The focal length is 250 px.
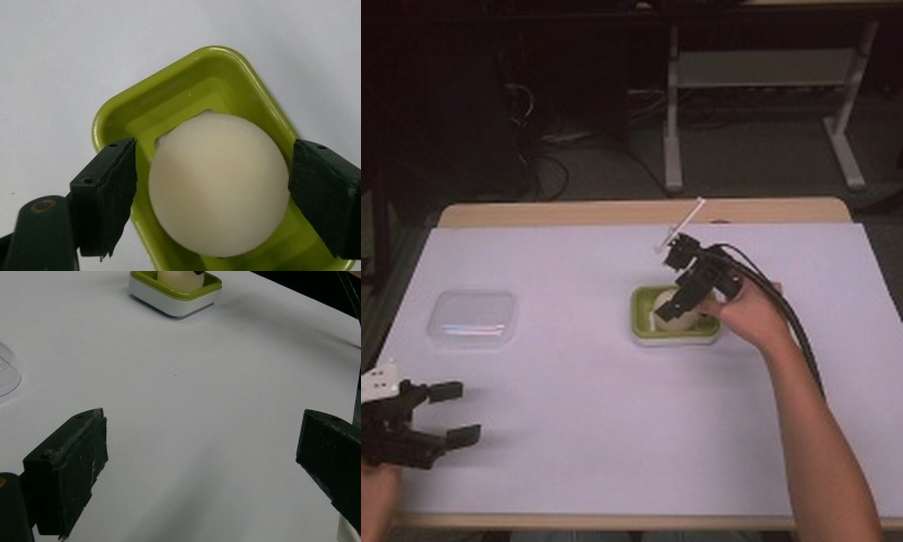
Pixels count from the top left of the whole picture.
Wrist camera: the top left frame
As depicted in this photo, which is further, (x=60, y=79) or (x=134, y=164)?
(x=60, y=79)

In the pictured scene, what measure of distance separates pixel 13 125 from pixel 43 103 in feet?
0.08

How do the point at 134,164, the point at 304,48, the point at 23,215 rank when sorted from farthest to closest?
1. the point at 304,48
2. the point at 134,164
3. the point at 23,215

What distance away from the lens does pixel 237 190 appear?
109 millimetres

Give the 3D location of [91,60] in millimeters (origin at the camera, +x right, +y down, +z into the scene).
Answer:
(-64, -54, 178)

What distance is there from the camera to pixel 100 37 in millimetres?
181

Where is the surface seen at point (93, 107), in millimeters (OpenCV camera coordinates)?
(-60, -19, 170)

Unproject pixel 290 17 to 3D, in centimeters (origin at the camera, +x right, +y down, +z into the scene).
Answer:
(7.8, -8.3, 16.9)

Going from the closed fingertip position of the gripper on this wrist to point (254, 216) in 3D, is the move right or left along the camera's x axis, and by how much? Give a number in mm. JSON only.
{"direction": "right", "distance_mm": 20}

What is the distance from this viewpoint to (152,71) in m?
0.17

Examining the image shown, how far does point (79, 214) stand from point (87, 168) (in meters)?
0.01

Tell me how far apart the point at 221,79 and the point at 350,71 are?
0.09 m

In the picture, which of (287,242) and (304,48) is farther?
(304,48)

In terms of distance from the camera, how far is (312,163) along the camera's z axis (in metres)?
0.08

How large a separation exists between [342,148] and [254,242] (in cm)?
8.8

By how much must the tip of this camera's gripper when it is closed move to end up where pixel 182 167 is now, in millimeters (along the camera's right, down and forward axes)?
(-12, 6, 2)

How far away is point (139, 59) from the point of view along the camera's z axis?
17.4 cm

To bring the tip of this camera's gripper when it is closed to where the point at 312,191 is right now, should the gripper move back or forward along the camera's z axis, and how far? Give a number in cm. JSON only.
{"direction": "back", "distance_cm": 3.0}

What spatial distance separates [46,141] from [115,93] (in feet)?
0.19

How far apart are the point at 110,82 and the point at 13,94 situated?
2.86 inches

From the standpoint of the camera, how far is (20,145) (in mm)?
170

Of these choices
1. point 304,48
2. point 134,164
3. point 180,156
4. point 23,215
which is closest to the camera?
point 23,215

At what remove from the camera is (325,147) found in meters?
0.09

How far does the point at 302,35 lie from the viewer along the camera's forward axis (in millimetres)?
166

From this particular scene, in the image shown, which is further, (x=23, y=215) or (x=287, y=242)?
(x=287, y=242)

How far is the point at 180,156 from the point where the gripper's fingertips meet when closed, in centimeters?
1.3

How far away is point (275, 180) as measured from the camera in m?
0.10
